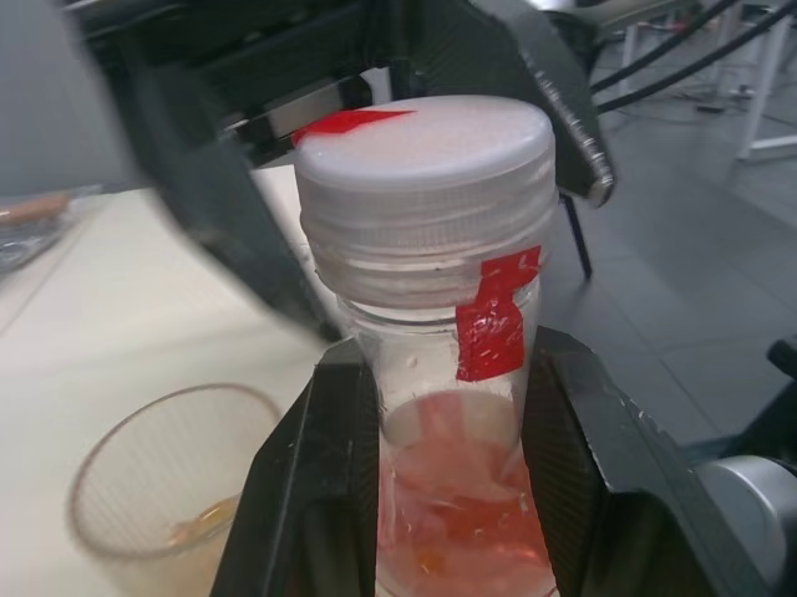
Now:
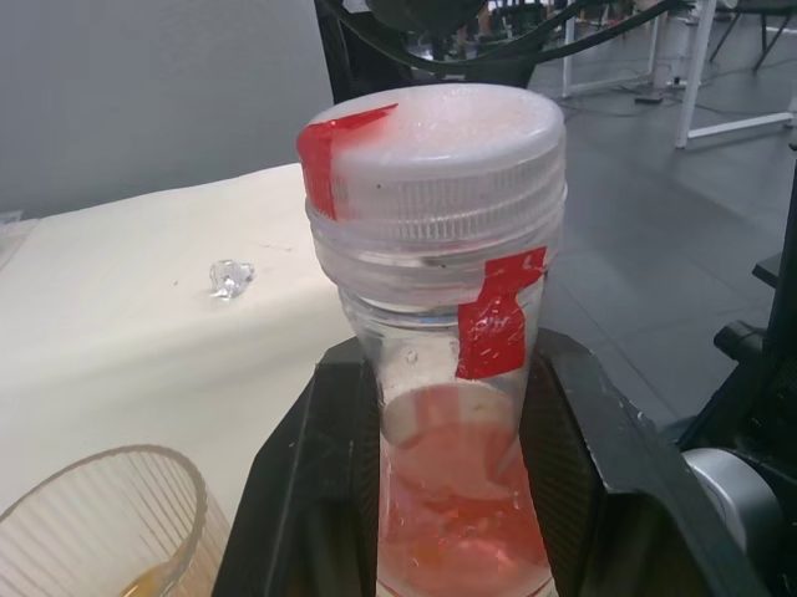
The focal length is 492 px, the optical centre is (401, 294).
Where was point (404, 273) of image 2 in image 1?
moved
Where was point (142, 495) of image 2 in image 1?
[222, 431]
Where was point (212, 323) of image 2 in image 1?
hidden
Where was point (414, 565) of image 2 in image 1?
moved
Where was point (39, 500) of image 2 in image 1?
[141, 421]
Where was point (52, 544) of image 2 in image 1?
[151, 459]
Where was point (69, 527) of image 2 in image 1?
[163, 448]
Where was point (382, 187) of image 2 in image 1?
moved
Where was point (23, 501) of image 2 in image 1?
[129, 420]
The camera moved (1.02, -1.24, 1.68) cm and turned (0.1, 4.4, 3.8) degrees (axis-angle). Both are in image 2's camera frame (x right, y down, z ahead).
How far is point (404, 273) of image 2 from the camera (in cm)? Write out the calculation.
In image 1: it moved, so can't triangulate
Estimated depth ≈ 6.3 cm
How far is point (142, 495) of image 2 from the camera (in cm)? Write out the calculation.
In image 1: (222, 431)
Lens distortion: small
Corrected for the turn = (222, 431) rotated by (-0.1, -4.4, -3.8) degrees = (188, 449)
Disparity in x = 188 - 142 = 46 px
Pixels from centre = 188 - 401 = -213 px
Depth = (focal length × move right - pixels from centre × move ahead) / disparity = (492 × 1.02 - (-213) × 1.68) / 46 = (501.84 - (-357.84)) / 46 = 859.68 / 46 = 18.7 cm
